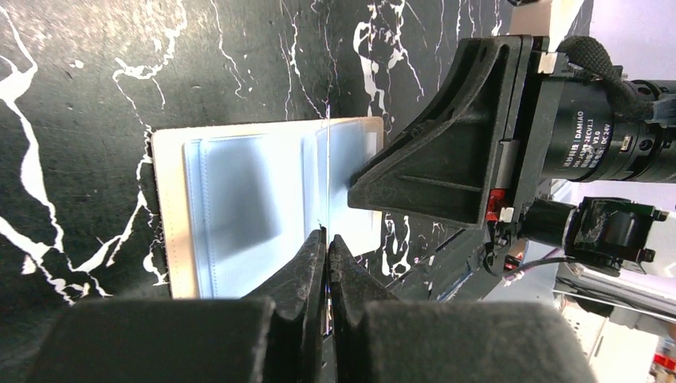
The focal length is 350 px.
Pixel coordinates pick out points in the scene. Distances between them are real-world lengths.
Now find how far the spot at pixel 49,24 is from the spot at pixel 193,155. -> ~7.1 cm
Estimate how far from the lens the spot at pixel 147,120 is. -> ~15.5 cm
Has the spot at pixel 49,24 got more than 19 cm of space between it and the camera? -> no
